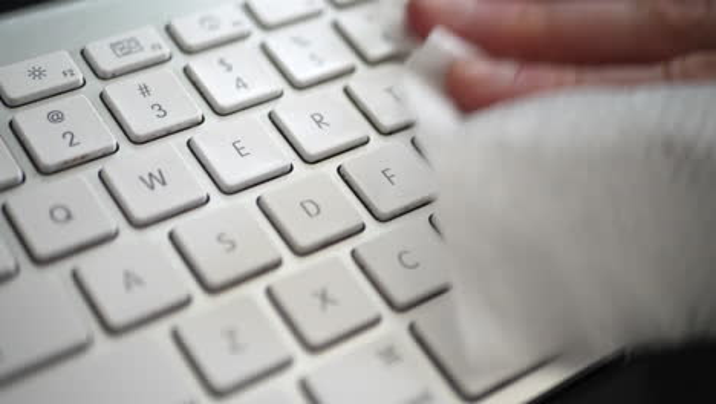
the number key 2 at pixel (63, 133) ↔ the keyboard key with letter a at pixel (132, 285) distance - 0.039 m.
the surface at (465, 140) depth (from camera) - 0.217 m.
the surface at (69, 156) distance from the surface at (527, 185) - 0.090 m.
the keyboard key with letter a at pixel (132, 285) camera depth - 0.204 m.
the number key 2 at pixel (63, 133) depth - 0.223 m.
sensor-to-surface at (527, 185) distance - 0.215 m.
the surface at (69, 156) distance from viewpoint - 0.220 m.
